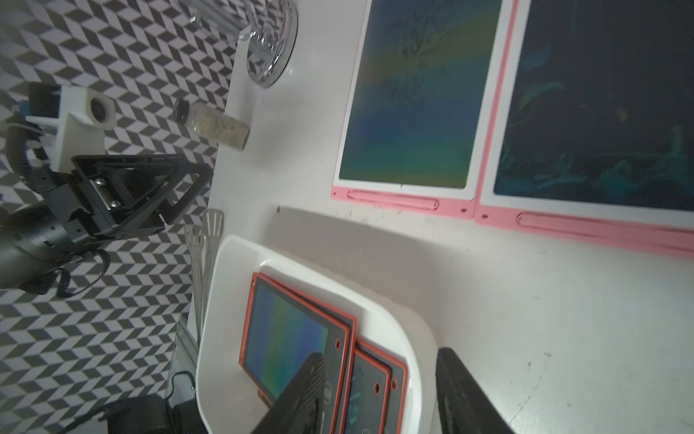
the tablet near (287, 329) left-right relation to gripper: left
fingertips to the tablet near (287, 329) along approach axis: 16 cm
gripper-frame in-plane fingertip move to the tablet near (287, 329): left by 9 cm and down by 17 cm
